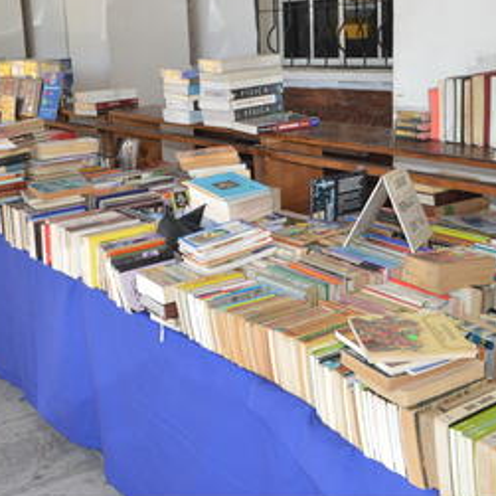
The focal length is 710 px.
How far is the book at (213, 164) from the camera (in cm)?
280.0
